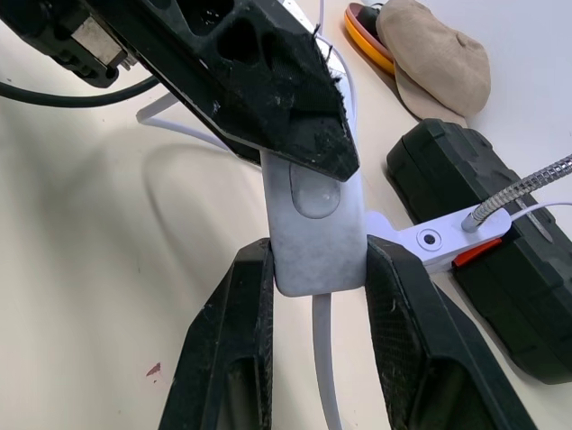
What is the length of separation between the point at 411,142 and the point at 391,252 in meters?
0.286

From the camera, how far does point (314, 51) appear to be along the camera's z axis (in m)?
0.069

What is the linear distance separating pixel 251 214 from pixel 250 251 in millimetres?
147

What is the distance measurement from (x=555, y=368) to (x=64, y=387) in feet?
1.055

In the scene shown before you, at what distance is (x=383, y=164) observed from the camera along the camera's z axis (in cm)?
37.6

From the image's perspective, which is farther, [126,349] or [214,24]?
[126,349]

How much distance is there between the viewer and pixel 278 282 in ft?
0.297

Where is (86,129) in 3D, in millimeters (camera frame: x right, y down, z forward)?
(-114, -49, 200)

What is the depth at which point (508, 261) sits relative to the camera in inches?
10.67

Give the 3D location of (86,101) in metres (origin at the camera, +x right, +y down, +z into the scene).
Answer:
(-0.111, -0.063, 0.194)

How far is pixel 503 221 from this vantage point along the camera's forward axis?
263 millimetres

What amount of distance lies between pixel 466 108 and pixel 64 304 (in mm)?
550

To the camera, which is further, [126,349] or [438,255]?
[438,255]

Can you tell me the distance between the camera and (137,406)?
13.9 cm

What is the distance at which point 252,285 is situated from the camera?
72 millimetres

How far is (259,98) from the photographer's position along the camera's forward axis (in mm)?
71

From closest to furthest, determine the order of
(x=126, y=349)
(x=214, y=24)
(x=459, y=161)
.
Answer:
(x=214, y=24) < (x=126, y=349) < (x=459, y=161)

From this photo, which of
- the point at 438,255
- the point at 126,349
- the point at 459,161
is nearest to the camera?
the point at 126,349

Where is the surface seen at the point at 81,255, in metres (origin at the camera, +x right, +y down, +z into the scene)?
(-0.094, 0.019, 0.161)

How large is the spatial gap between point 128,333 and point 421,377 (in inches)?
5.17

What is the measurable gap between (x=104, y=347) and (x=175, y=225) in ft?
0.236

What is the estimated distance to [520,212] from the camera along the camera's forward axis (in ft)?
0.900
